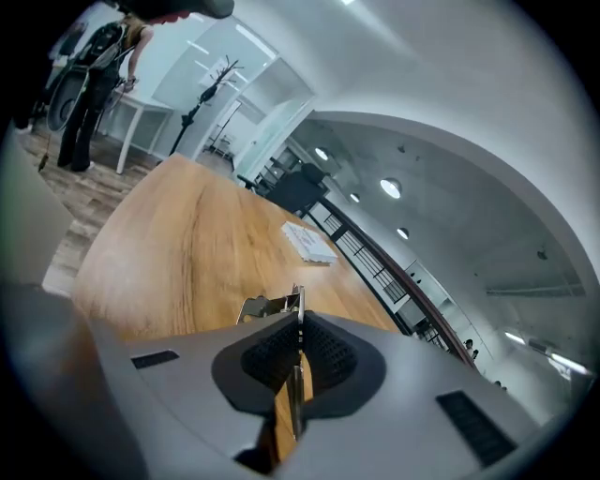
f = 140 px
The distance between the lens and pixel (231, 147) is 498cm.
Pixel (202, 230) appears at a camera distance of 25cm.
Pixel (383, 255) has a depth from the camera of 93cm.
Measured from the camera, pixel (428, 304) is 67cm away.
